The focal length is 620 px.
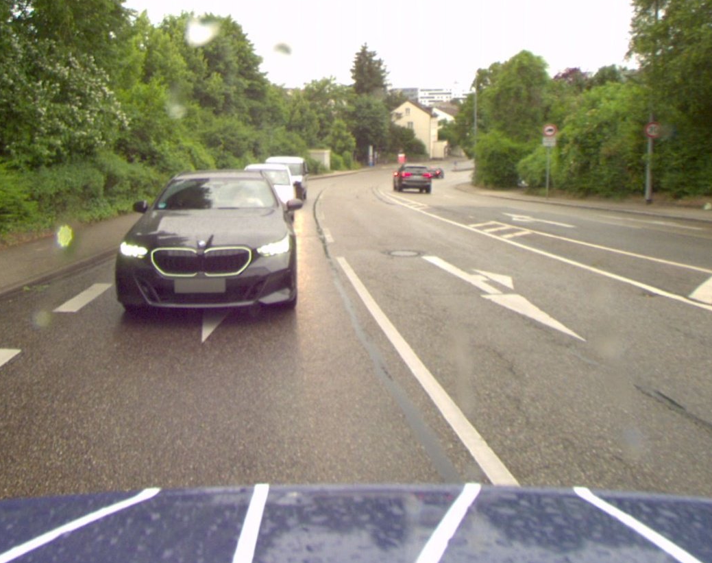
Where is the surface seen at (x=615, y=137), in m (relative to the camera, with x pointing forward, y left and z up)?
(27.67, -10.68, 6.26)

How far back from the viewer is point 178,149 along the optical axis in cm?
2483

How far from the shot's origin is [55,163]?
13411 millimetres

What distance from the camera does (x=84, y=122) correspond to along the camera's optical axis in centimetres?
1182

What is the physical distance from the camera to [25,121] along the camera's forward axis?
37.3ft

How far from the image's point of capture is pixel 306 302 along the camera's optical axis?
307 inches

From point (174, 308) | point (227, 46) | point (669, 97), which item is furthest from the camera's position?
point (227, 46)

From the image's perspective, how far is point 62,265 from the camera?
9.26 m

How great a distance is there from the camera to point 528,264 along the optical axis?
10846mm

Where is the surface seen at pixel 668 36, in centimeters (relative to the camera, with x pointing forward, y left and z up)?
(2089, -992, 801)

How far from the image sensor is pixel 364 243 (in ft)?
43.5

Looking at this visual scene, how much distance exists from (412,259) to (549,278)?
2388 mm

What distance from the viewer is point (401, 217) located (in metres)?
19.4

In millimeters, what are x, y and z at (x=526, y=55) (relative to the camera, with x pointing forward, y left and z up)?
(48086, -12740, 17472)

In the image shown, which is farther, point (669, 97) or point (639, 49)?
point (639, 49)

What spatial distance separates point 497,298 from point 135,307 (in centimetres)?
452

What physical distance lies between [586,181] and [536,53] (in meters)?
22.7

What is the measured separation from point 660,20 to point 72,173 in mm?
19228

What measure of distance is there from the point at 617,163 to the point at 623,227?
405 inches

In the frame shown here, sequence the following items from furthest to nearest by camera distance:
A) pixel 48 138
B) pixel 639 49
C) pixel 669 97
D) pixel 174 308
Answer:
pixel 639 49
pixel 669 97
pixel 48 138
pixel 174 308

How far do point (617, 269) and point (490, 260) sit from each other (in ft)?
6.18

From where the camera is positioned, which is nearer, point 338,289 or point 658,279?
point 338,289

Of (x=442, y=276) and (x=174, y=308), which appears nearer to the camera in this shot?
(x=174, y=308)
